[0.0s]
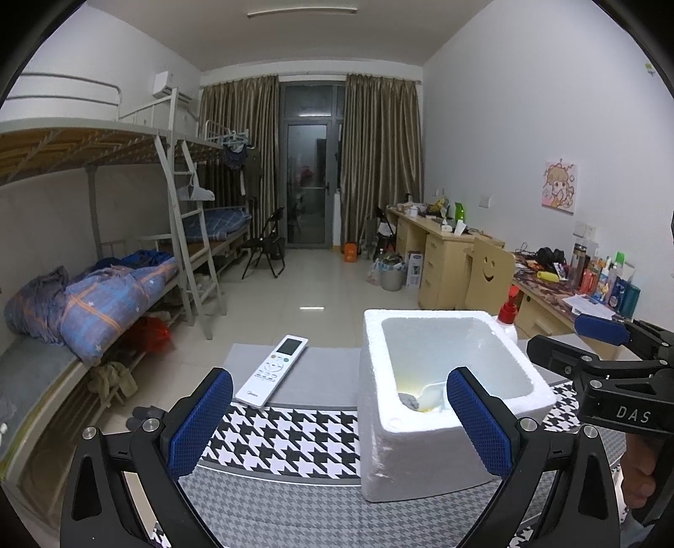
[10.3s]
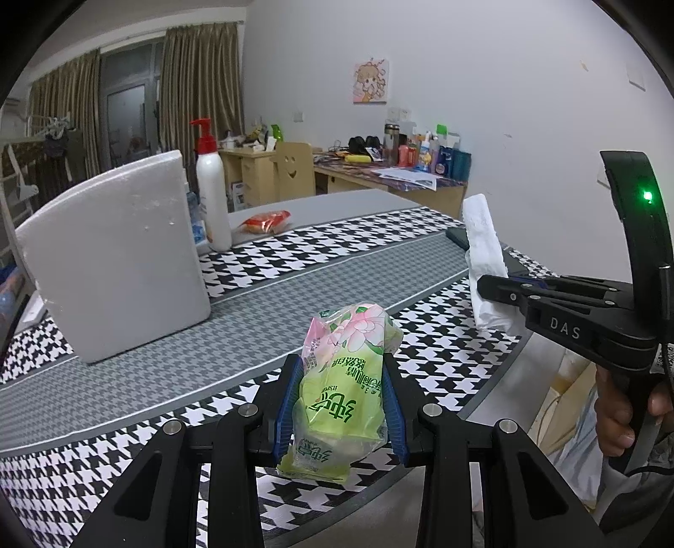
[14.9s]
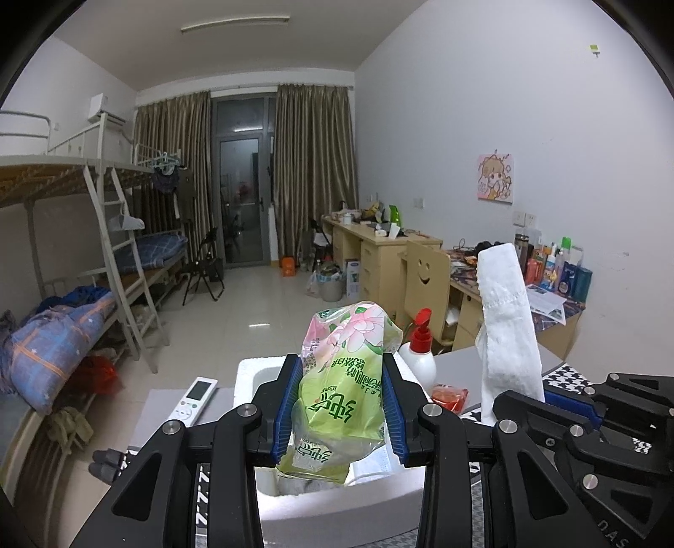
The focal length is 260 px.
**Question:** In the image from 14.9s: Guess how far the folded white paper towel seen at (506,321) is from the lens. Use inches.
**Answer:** Approximately 4.4 inches.

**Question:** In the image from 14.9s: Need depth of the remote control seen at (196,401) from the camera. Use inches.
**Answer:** Approximately 14.5 inches.

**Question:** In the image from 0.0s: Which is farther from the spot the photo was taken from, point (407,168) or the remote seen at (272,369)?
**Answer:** Point (407,168).

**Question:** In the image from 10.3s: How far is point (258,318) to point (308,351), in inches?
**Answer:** Approximately 5.5 inches.

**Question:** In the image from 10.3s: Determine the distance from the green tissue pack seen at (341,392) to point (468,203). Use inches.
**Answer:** Approximately 7.9 inches.

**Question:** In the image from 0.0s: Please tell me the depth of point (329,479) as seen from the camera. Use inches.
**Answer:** Approximately 10.1 inches.

